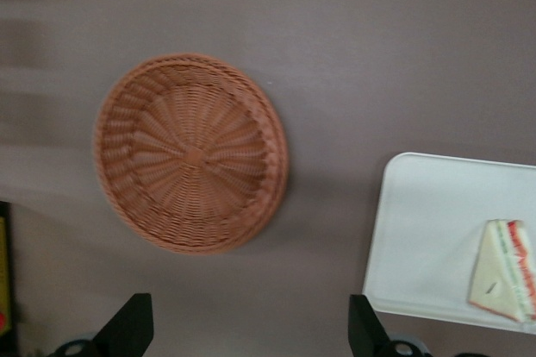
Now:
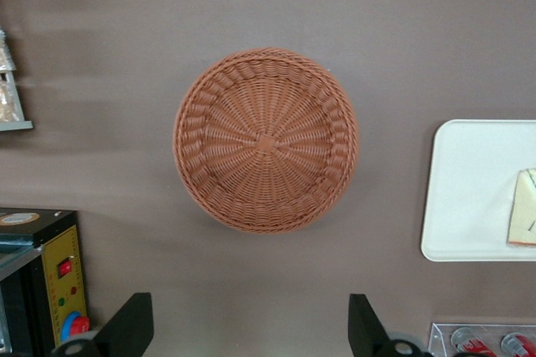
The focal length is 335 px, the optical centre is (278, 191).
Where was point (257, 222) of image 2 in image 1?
[177, 239]
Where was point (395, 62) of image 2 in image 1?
[344, 81]
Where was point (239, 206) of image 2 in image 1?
[164, 220]
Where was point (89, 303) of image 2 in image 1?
[14, 299]
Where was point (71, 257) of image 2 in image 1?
out of view
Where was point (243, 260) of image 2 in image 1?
[169, 277]
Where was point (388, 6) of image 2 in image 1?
[339, 18]
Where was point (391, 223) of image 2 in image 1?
[332, 261]
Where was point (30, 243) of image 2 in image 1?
out of view
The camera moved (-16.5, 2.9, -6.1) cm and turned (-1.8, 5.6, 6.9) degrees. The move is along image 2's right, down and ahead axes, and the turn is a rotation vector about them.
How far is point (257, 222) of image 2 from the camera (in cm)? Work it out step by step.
In image 1: (177, 239)
Lens distortion: small
With the camera's turn undone = (177, 239) rotated by (1.8, -5.6, -6.9) degrees = (147, 244)
Shift in x = 147 - 257 = -110 px
Pixels from centre = 147 - 278 = -131 px
Depth = (focal length * move right - pixels from centre * move ahead) / shift = (335 * (-16.5) - (-131) * (-6.1)) / (-110) = (-5527.5 - 799.1) / (-110) = -6326.6 / (-110) = 57.5 cm
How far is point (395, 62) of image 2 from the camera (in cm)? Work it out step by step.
In image 1: (344, 81)
Lens distortion: small
With the camera's turn undone = (344, 81) rotated by (1.8, -5.6, -6.9) degrees = (297, 65)
Shift in x = 297 - 395 = -98 px
Pixels from centre = 297 - 278 = 19 px
Depth = (focal length * move right - pixels from centre * move ahead) / shift = (335 * (-16.5) - 19 * (-6.1)) / (-98) = (-5527.5 - (-115.9)) / (-98) = -5411.6 / (-98) = 55.2 cm
